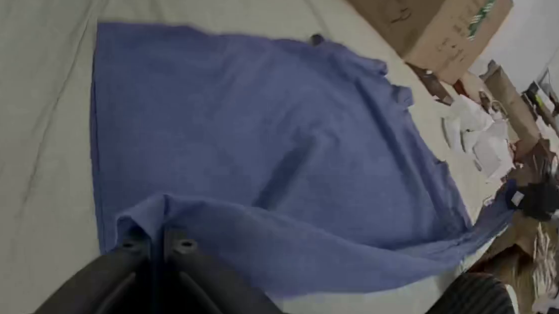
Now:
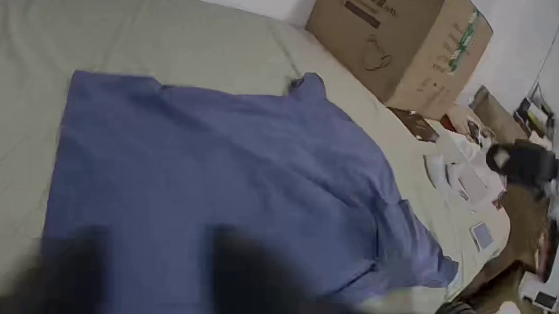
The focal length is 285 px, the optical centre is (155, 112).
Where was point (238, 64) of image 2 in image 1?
[253, 0]
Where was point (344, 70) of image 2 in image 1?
[361, 20]
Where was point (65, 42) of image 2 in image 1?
out of view
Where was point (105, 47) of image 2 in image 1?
out of view
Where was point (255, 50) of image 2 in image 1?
out of view
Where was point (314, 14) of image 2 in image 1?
out of view
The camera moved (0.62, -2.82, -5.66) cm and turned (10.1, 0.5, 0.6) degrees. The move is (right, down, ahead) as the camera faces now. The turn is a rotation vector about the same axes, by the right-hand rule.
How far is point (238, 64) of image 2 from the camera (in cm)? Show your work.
In image 1: (253, 0)
Lens distortion: too large to triangulate
Depth: about 68.0 cm
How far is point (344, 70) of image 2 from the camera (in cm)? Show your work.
In image 1: (361, 20)
Lens distortion: too large to triangulate
Depth: about 87.8 cm
